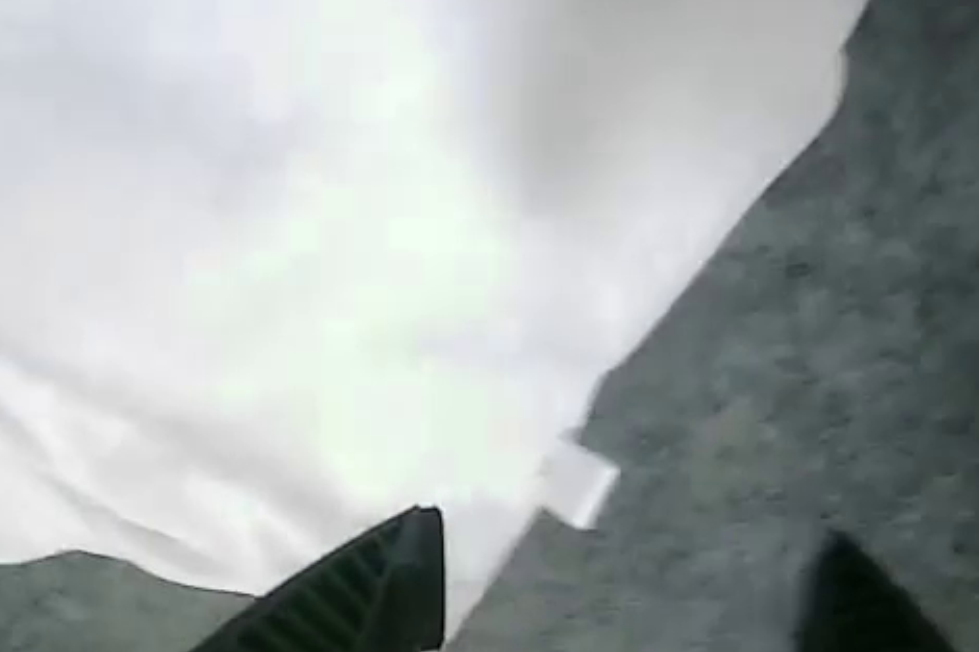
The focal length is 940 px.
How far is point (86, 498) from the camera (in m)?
0.22
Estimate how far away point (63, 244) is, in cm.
19.0
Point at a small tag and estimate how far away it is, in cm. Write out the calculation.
Pixel: (575, 484)
Edge pixels: (547, 472), (604, 500)
Span in the image = √((604 − 547)² + (500 − 472)²) = 64 px
Real span ≈ 1.5 cm
Depth = focal length × real span / span in the image = 940 × 1.5 / 64 = 22.0 cm
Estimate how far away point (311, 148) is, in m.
0.18
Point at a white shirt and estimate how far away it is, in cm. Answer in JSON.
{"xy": [303, 201], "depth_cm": 18.6}
